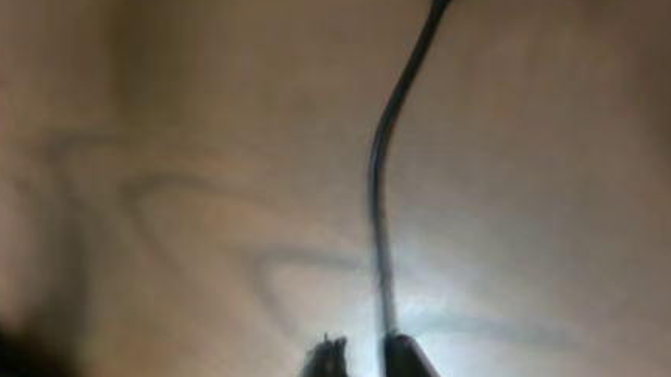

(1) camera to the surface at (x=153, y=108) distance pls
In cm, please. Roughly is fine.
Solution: 35 centimetres
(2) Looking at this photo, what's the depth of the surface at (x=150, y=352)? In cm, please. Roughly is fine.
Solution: 35 centimetres
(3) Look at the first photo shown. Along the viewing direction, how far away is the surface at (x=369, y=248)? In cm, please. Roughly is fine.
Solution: 28 centimetres
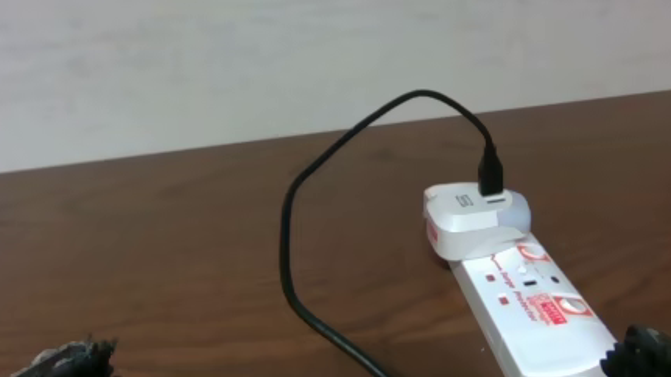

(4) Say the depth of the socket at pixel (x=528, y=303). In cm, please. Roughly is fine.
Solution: 31 centimetres
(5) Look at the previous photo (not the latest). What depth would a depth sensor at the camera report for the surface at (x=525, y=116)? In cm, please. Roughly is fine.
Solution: 24 centimetres
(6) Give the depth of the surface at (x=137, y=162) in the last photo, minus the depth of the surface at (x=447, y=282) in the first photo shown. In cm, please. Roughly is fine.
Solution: 34 centimetres
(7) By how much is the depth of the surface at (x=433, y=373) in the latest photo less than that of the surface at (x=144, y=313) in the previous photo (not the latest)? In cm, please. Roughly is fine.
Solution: 5 centimetres
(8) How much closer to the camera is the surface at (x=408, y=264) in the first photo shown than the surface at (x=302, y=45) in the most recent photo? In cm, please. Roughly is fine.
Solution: 30 centimetres
